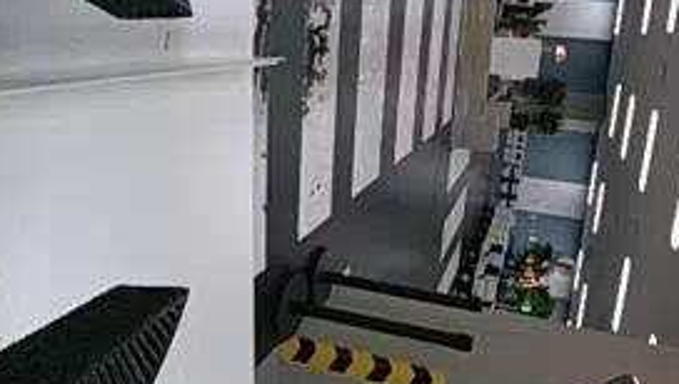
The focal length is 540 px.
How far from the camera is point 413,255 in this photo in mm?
5413

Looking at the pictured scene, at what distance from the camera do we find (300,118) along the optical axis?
2486 millimetres

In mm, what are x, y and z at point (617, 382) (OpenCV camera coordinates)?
(907, 623, 1738)

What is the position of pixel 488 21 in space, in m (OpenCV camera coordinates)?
(2.016, -2.322, 7.067)

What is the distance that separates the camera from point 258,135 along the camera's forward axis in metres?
2.15

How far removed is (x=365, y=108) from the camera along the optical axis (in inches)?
130.84

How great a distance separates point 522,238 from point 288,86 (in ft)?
42.97

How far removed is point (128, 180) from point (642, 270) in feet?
26.10

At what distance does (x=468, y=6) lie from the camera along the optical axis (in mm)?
6339

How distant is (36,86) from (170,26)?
0.18 m

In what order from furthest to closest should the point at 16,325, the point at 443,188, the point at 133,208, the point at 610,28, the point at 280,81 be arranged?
the point at 610,28, the point at 443,188, the point at 280,81, the point at 133,208, the point at 16,325

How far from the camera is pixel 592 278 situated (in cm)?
1097.3

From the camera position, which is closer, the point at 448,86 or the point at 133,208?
the point at 133,208

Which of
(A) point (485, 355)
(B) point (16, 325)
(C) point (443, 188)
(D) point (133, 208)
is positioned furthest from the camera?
(C) point (443, 188)

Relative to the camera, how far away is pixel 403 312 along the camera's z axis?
310.4 cm

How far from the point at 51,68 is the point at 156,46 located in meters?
0.10

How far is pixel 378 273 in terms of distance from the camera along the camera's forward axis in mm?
4242

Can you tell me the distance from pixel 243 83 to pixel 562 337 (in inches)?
106.98

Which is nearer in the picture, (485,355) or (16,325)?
(16,325)

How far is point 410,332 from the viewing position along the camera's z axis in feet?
7.90

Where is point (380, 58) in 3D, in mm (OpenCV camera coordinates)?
(270, -867, 3448)

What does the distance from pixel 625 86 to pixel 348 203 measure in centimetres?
950.2

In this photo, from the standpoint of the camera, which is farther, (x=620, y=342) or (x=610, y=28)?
(x=610, y=28)
